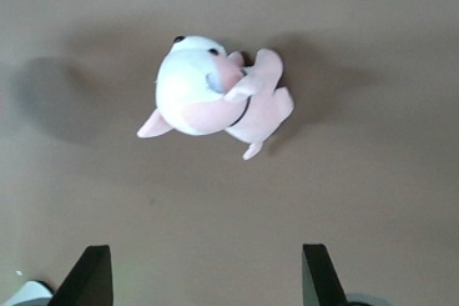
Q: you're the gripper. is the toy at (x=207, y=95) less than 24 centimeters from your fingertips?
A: nope
